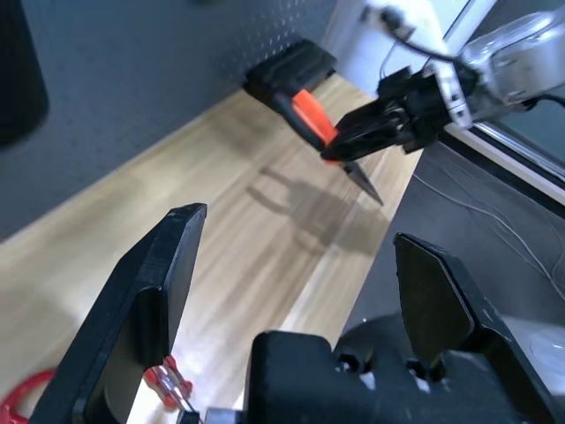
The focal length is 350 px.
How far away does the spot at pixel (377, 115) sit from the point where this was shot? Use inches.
13.1 inches.

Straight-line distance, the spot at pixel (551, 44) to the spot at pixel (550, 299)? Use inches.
57.4 inches.

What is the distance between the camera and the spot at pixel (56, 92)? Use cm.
24.8 centimetres.

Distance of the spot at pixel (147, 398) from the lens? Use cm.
26.7 centimetres.

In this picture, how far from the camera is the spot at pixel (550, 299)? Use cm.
134.3 centimetres.

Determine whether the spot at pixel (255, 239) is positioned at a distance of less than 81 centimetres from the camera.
Yes.

